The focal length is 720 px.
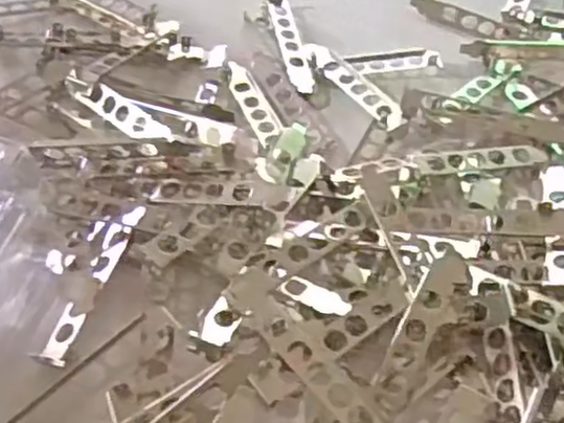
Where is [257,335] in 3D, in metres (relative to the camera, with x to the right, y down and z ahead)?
(-0.013, 0.067, 0.389)

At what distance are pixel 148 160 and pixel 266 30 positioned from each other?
0.18m

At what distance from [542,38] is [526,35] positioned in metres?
0.01

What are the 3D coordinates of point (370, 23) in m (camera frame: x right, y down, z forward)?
(0.076, -0.160, 0.608)

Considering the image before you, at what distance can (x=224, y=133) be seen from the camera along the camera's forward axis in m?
0.48

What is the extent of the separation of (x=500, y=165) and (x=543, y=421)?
7.73 inches

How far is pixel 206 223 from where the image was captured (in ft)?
1.46

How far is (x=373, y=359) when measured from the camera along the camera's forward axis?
387 mm

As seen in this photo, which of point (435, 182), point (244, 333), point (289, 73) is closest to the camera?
point (244, 333)

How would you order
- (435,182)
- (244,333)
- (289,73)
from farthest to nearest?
1. (289,73)
2. (435,182)
3. (244,333)

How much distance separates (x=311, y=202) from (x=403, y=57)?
0.558 feet

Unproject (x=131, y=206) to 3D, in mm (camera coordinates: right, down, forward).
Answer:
(-96, -3, 461)

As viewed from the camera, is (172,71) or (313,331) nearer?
(313,331)

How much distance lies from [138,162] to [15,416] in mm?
175

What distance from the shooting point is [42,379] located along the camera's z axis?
396 millimetres

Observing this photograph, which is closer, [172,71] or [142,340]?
[142,340]

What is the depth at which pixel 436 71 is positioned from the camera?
0.57 meters

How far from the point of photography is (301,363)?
0.38 meters

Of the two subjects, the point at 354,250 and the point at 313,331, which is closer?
the point at 313,331

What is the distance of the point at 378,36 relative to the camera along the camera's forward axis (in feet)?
1.95

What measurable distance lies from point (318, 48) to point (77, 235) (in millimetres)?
248

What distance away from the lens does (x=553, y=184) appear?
0.47 m

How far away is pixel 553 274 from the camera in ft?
1.31
